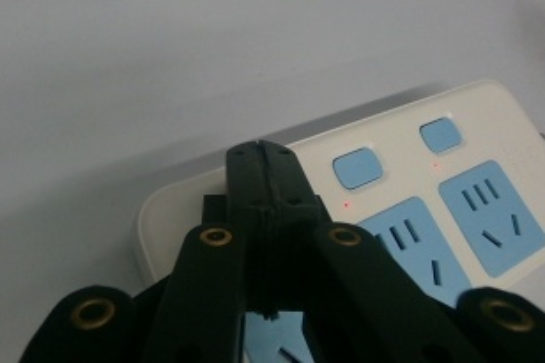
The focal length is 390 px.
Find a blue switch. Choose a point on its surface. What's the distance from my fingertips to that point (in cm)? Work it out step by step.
Where the fingertips would meet: pixel (254, 176), depth ≈ 11.4 cm
Blue switch: pixel (441, 135), depth ≈ 14.4 cm
Ahead = object depth - fingertip depth = 14.4 - 11.4 = 3.0 cm
Right of the fingertips ≈ 7.3 cm
Down from the fingertips ≈ -1.3 cm
Total distance = sqrt(ahead^2 + right^2 + down^2) = sqrt(3.0^2 + 7.3^2 + (-1.3)^2) = 8.0 cm
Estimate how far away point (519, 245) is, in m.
0.134
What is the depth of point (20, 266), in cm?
12.0
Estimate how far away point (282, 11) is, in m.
0.188
